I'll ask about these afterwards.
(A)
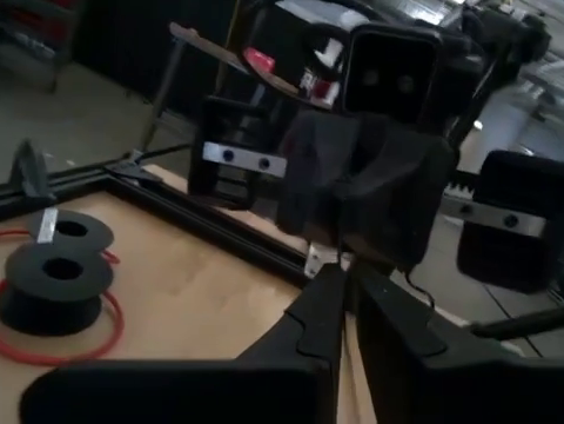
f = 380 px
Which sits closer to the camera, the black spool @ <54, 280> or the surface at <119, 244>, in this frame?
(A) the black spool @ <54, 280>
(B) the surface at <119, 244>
A
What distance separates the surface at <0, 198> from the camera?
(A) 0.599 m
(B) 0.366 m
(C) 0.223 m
B
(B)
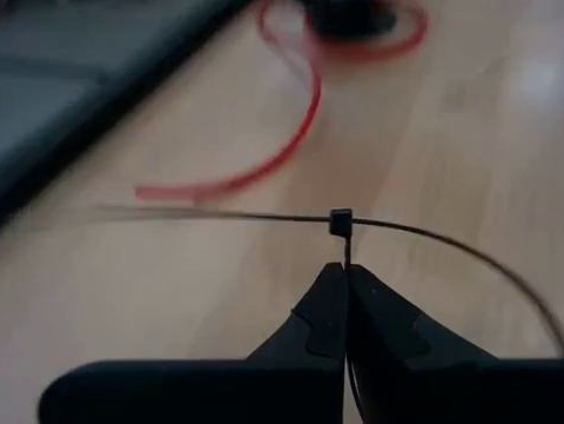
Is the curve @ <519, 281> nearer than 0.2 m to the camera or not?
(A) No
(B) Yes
B
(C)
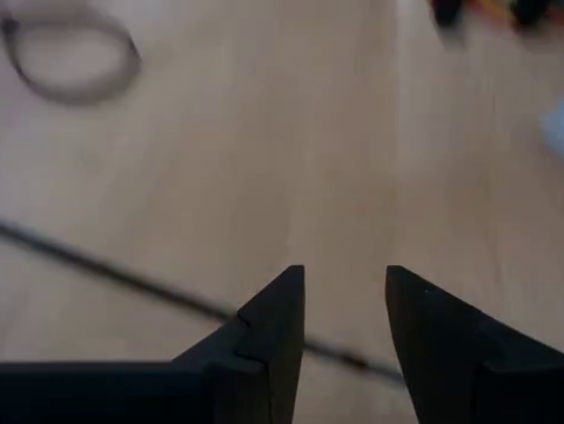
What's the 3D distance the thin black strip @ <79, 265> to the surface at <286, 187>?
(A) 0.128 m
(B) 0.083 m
B
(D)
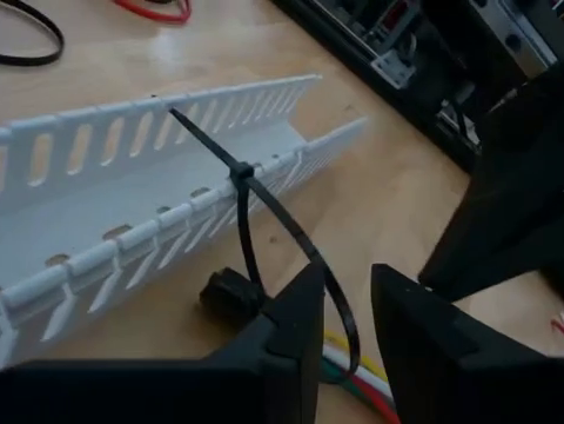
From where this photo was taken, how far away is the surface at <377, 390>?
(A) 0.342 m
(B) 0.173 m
B
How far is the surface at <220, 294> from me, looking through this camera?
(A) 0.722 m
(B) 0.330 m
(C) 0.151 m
C
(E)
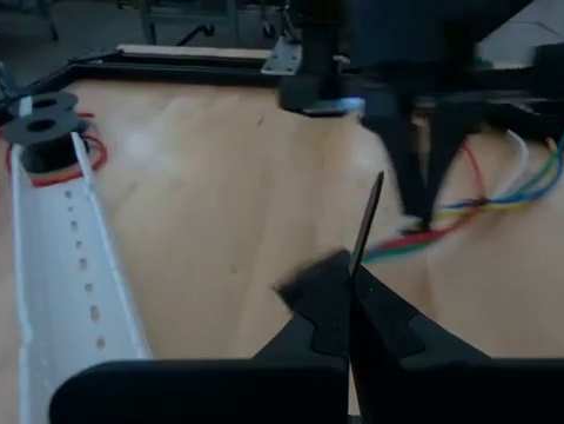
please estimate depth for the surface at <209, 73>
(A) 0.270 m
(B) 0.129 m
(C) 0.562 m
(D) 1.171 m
C
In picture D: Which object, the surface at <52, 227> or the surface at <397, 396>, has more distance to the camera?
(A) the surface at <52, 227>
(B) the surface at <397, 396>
A
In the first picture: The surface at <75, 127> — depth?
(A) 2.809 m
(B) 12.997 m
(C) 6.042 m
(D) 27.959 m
A
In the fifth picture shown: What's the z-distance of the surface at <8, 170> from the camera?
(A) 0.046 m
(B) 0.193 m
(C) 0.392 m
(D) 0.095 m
C
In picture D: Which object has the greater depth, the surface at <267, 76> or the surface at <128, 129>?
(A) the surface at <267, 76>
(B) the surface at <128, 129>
A
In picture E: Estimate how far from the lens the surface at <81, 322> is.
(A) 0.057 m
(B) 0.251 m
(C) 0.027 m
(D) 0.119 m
B
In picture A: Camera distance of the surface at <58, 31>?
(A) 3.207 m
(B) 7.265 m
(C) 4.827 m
A
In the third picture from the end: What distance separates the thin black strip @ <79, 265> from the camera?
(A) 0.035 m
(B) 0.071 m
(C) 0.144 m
C
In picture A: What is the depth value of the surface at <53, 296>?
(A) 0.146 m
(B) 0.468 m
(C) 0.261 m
C
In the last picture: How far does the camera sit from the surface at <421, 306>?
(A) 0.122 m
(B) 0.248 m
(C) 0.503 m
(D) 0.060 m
B
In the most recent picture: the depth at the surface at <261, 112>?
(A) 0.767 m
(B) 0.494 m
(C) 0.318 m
B
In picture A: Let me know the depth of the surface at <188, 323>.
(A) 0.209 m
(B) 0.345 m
B
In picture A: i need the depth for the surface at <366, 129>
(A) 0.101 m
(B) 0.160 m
B
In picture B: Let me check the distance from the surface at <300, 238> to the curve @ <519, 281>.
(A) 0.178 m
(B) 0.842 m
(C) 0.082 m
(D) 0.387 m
C
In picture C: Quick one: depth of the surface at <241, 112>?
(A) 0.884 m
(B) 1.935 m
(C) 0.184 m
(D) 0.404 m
C
